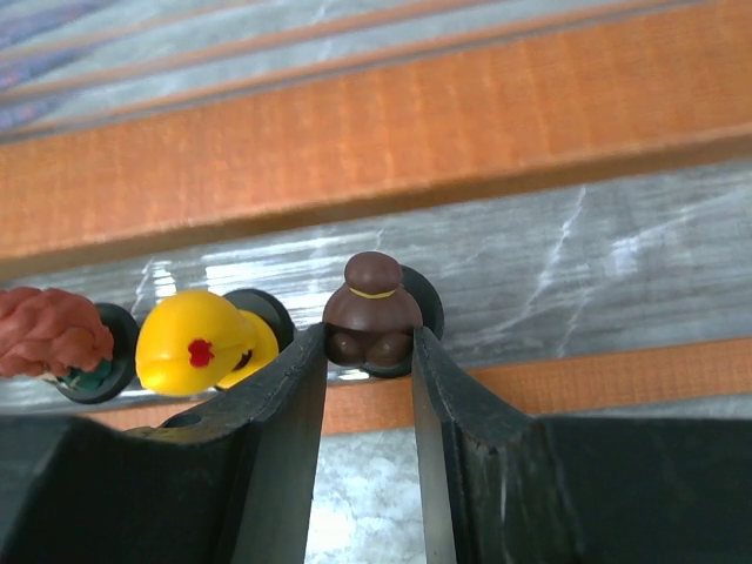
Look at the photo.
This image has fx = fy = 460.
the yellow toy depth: 14.7 centimeters
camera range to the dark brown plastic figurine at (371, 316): 13.7 centimeters
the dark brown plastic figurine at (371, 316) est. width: 3.0 centimeters
